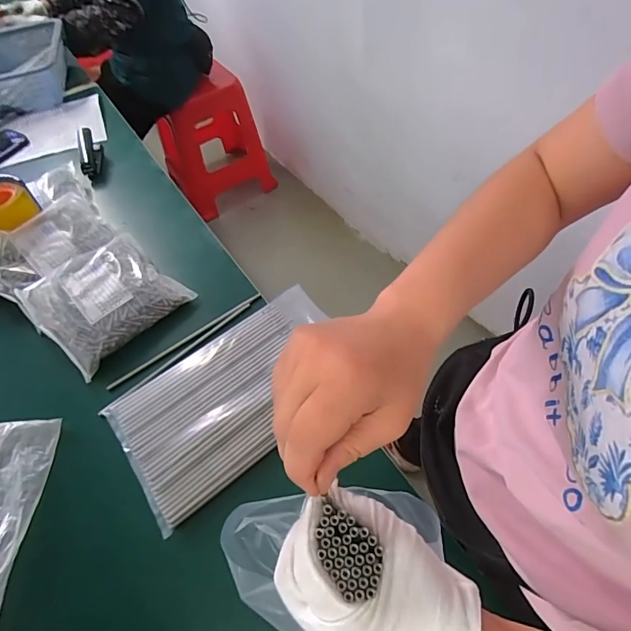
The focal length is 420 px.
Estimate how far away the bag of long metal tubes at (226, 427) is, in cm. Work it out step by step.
Endpoints: (122, 448), (327, 316)
Actual span ≈ 32.5 cm
Span in the image = √((327 − 122)² + (448 − 316)²) = 244 px
Distance = focal length × actual span ÷ span in the image = 420 × 32.5 ÷ 244 = 55.9 cm
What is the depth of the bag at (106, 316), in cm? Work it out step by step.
Endpoints: (49, 337), (148, 258)
Actual span ≈ 19.6 cm
Span in the image = √((148 − 49)² + (337 − 258)²) = 127 px
Distance = focal length × actual span ÷ span in the image = 420 × 19.6 ÷ 127 = 64.8 cm
